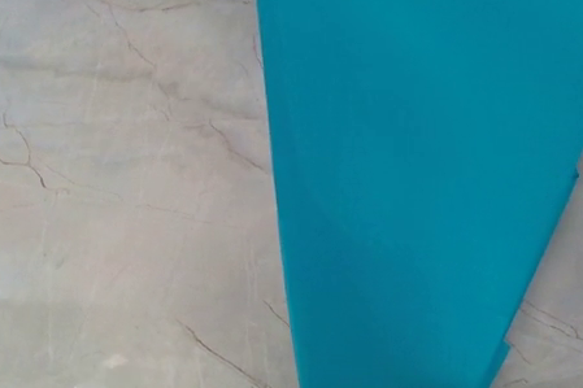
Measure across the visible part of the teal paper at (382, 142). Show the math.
True size ≈ 8.4 cm
Edge pixels: (267, 96), (560, 213)
Size in pixels = √((560 − 267)² + (213 − 96)²) = 315 px
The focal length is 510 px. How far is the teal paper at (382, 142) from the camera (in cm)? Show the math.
Depth = focal length × true size ÷ size in pixels = 510 × 8.4 ÷ 315 = 13.6 cm
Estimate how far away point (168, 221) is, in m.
0.14
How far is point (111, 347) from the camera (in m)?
0.13
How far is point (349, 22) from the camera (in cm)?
14.8
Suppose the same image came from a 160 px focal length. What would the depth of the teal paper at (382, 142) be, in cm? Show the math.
Depth = focal length × true size ÷ size in pixels = 160 × 8.4 ÷ 315 = 4.3 cm
